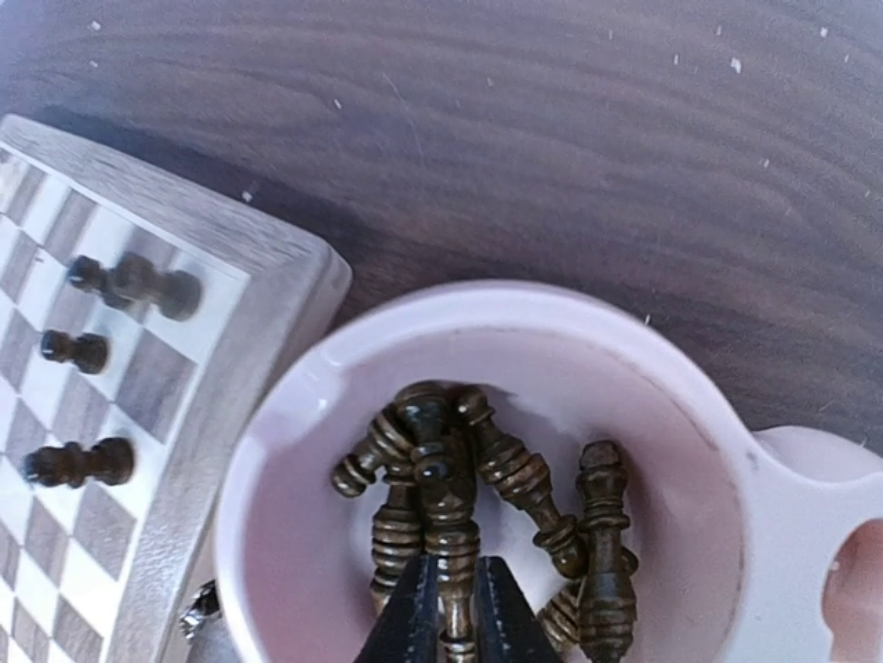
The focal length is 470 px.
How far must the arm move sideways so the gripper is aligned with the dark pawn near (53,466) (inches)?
4.5 in to the left.
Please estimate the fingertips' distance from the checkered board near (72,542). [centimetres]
~15.6 cm.
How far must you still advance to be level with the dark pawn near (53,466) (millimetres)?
~10 mm.
